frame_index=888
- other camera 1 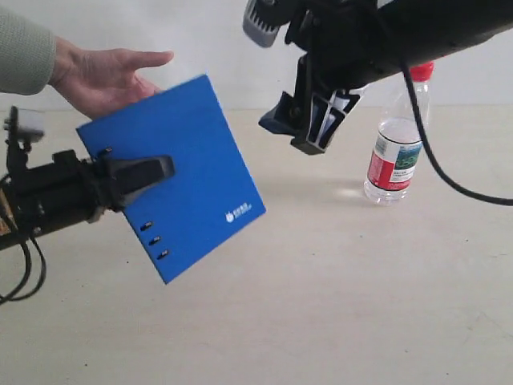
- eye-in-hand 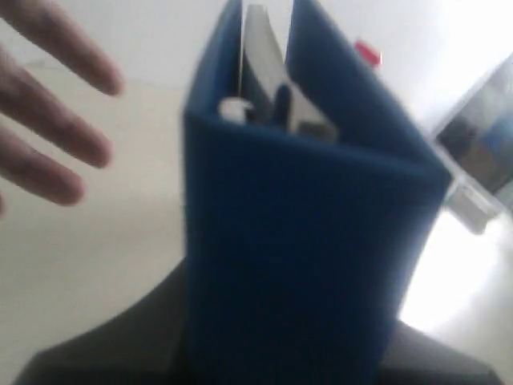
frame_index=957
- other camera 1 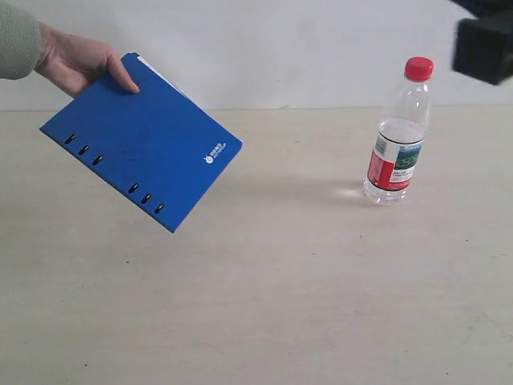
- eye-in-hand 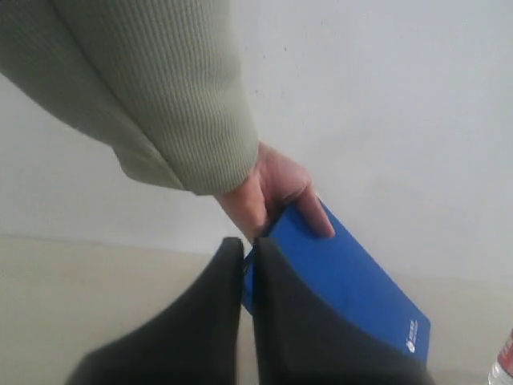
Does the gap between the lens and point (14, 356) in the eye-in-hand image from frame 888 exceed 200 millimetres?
Yes

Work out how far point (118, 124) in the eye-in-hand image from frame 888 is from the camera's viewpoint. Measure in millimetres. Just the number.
500

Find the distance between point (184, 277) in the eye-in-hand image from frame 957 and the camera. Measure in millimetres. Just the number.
641

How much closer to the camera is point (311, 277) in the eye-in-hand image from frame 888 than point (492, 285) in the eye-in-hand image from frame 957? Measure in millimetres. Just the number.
752

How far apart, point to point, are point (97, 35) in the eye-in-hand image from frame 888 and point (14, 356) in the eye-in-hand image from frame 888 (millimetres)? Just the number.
389

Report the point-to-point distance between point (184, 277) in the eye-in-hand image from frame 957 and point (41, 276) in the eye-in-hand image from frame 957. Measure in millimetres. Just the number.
204

